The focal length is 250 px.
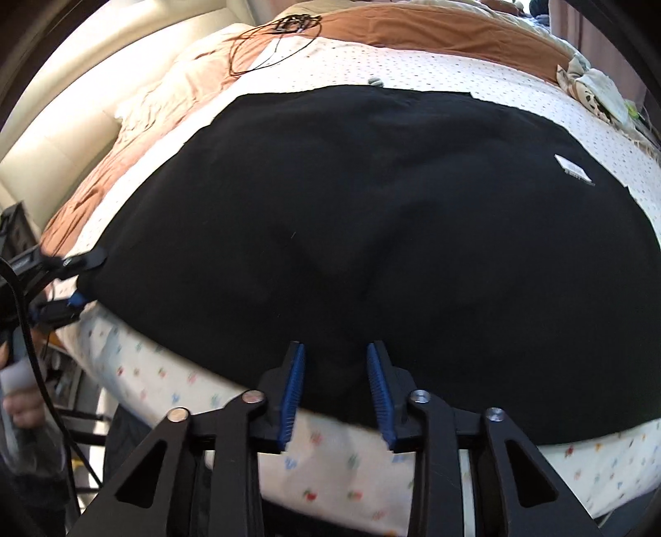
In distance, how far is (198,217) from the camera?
0.163 m

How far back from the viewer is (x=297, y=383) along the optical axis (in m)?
0.090

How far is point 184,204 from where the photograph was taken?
6.77 inches

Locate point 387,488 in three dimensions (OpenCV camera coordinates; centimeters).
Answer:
(2.7, 10.4, 9.6)

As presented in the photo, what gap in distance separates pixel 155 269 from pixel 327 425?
0.503 feet

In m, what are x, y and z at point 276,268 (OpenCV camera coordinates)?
(-0.031, -0.008, 0.135)

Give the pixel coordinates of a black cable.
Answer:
(272, 37)

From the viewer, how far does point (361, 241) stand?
5.19 inches

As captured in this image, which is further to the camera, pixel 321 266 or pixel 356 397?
pixel 321 266

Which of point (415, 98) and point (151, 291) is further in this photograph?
point (415, 98)

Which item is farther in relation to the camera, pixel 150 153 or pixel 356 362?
pixel 150 153

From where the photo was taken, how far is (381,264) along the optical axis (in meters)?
0.124

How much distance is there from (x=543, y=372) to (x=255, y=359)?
14.3 cm

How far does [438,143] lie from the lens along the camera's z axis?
0.530ft

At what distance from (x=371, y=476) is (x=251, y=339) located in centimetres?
9.5

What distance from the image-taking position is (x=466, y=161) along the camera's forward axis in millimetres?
151

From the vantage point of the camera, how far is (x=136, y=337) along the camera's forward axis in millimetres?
157

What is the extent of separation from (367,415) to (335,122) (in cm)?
21.7
